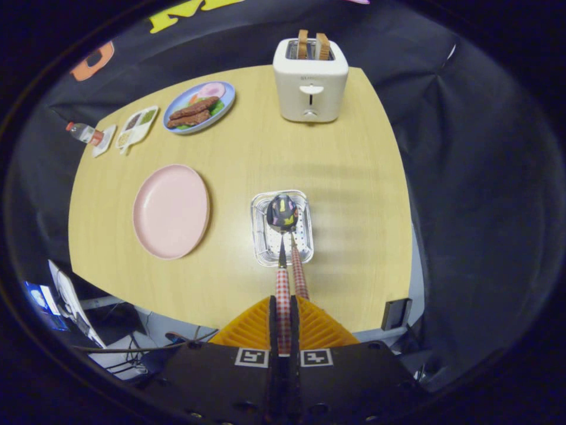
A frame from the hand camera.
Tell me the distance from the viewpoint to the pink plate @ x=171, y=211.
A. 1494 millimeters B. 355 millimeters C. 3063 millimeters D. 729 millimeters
B. 355 millimeters
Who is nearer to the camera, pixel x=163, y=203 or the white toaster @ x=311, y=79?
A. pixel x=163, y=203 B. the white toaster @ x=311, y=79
B. the white toaster @ x=311, y=79
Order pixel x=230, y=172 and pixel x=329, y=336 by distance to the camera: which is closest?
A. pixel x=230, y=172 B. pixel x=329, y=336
B. pixel x=329, y=336
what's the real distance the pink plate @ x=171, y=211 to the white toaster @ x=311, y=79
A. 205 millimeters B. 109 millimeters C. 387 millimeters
C. 387 millimeters
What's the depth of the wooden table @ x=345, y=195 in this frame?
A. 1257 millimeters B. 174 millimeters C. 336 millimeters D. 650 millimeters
C. 336 millimeters
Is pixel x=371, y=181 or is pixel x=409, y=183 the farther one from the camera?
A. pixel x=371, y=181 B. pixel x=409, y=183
B. pixel x=409, y=183
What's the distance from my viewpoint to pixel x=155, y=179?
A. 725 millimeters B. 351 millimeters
B. 351 millimeters
